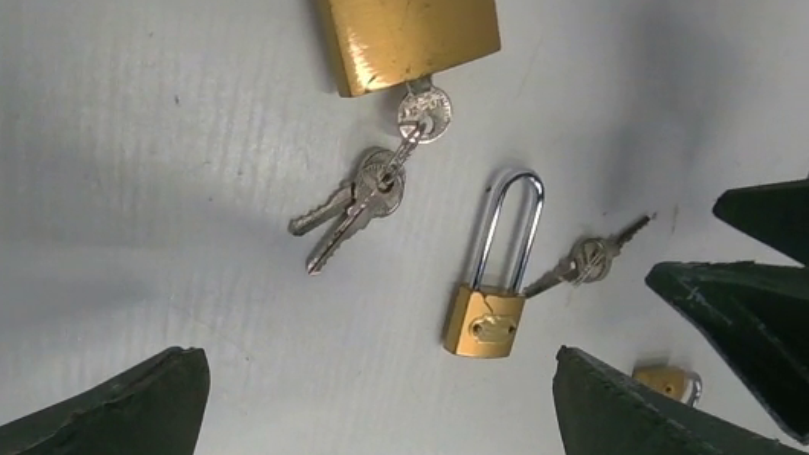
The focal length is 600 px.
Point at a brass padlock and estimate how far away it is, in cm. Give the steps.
Position in the image: (486, 315)
Endpoints: (474, 356), (527, 170)
Size in the image = sqrt((527 - 474)**2 + (356 - 170)**2) = 193 px
Physical size ~ 7.4 cm
Depth = focal length * physical size / size in the image = 600 * 7.4 / 193 = 23.0 cm
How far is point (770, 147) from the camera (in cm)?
31.1
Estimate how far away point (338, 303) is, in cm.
20.5
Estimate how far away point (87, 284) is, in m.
0.162
